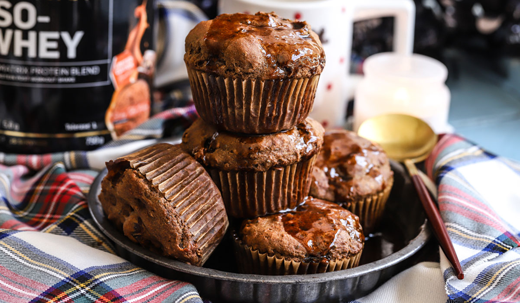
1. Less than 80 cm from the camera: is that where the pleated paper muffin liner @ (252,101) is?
yep
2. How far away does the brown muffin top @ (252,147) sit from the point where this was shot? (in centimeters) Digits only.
41.4
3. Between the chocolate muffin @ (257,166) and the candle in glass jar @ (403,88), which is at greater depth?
candle in glass jar
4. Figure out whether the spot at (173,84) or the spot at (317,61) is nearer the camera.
spot at (317,61)
